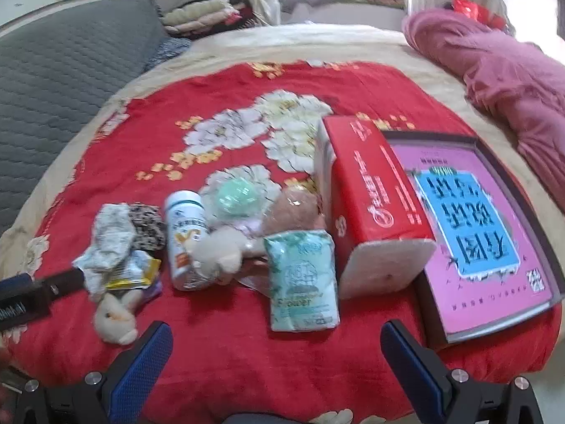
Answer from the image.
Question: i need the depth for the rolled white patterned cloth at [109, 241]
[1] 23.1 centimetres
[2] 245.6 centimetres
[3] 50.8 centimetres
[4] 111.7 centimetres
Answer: [1]

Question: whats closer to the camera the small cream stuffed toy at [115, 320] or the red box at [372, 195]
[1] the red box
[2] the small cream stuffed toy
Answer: [1]

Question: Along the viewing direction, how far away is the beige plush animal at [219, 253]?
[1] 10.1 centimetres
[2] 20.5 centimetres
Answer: [2]

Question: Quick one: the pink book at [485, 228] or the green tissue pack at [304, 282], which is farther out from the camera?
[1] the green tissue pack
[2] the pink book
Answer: [2]

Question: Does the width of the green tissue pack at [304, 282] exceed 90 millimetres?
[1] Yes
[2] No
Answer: [2]

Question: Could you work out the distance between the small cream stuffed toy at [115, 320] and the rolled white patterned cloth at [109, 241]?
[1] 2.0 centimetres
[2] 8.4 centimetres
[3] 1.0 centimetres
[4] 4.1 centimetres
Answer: [2]

